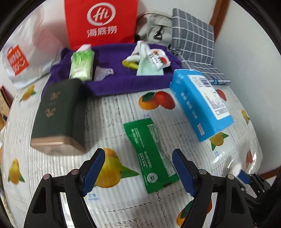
[request] What depth does the camera see the grey checked cushion seen at 193,40 at, in inches?
[reply] 11.0 in
[request] I want to know how far the green wipes packet seen at 150,152 is from the camera. Report lengths in inches.
[reply] 6.6 in
[request] what's the real distance the point at 145,62 to the green wipes packet seen at 150,152
Report lengths in inches.
[reply] 7.8 in
[request] how much behind the dark green box seen at 58,114 is the green tissue pack seen at 81,64
Report lengths in inches.
[reply] 3.1 in
[request] depth check: the point at 76,165 beyond the purple towel seen at 122,82? True or false?
[reply] False
[request] From the viewpoint of this shot, is the point at 183,105 under 4.7 in away? True or false?
[reply] False
